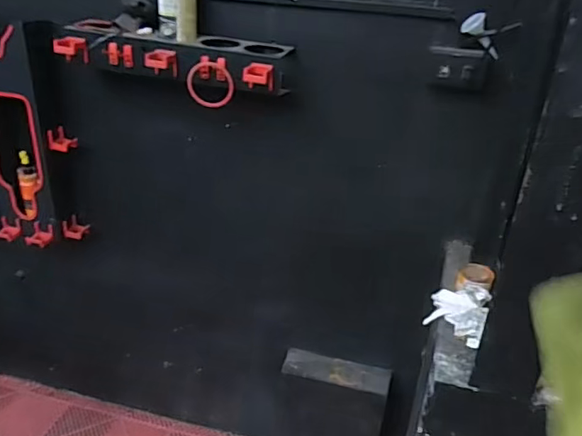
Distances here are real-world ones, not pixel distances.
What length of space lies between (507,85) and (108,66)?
0.871m

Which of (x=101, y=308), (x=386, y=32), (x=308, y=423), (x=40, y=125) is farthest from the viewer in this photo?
(x=101, y=308)

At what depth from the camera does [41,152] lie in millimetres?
1382

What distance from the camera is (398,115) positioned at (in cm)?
120.8

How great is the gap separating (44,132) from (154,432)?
1.021 meters

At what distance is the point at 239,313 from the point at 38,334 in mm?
741

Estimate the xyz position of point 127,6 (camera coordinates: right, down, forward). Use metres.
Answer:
(-0.370, -0.481, 1.194)

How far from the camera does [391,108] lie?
1209 mm

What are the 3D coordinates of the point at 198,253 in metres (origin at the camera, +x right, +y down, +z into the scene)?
(-0.282, 0.109, 1.589)

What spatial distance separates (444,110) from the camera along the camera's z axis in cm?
114.2

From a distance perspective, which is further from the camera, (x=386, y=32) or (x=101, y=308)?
(x=101, y=308)

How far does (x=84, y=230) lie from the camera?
150.2cm

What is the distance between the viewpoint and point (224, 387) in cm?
171.7

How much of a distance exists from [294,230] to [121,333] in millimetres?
719

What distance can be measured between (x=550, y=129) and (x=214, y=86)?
2.445 ft

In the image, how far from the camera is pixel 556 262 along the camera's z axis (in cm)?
68.3

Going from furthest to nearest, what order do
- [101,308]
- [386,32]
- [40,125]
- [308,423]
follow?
[101,308] → [308,423] → [40,125] → [386,32]

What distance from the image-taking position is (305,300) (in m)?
1.518

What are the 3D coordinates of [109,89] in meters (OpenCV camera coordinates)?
(-0.470, -0.332, 1.359)

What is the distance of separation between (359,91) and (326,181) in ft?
0.869

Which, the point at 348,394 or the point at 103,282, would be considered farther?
the point at 103,282

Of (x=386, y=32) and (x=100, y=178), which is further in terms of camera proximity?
(x=100, y=178)

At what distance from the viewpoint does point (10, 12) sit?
140.6 centimetres
